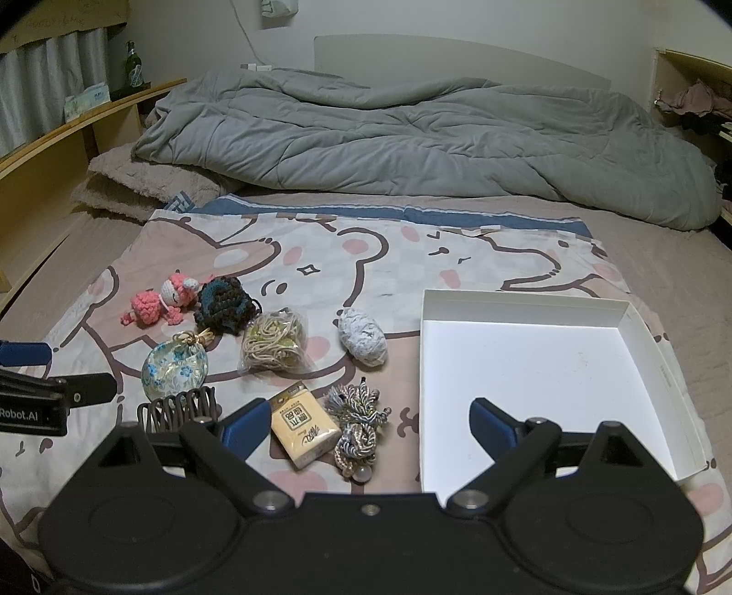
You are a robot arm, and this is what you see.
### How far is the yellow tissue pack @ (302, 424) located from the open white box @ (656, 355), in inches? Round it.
17 inches

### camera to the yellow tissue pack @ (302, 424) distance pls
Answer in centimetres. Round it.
30 centimetres

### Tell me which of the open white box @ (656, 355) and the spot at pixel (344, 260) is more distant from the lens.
the spot at pixel (344, 260)

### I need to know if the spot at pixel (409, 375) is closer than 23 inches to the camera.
yes

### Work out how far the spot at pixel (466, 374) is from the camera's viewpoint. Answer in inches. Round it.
15 inches

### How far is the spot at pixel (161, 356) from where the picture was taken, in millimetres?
363 millimetres

